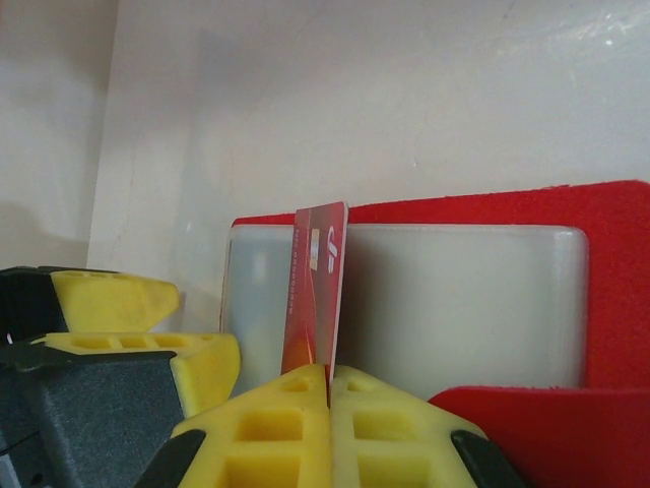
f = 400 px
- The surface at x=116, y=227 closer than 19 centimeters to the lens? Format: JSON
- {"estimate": false}
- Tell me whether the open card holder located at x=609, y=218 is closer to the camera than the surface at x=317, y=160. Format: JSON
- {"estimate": true}
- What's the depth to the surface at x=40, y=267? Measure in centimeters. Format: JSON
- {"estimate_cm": 20.8}
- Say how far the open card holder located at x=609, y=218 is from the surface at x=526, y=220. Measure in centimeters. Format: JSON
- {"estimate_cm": 1.4}
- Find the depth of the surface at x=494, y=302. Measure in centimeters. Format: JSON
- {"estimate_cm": 8.3}
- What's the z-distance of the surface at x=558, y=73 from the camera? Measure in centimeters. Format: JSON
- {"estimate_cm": 8.0}
